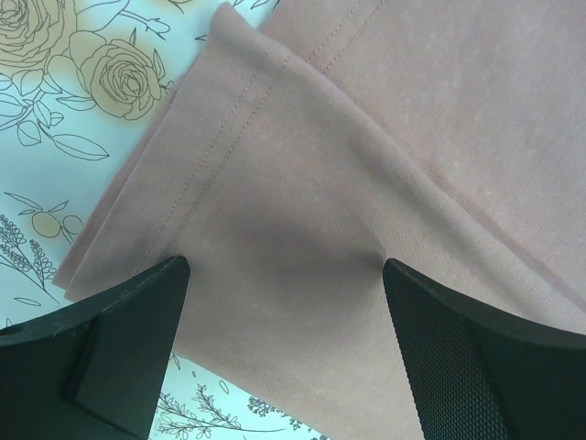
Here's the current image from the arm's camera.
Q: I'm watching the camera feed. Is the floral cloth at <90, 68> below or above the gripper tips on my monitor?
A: Above
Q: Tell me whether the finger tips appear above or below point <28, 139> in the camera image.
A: Below
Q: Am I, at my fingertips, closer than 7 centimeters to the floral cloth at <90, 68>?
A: No
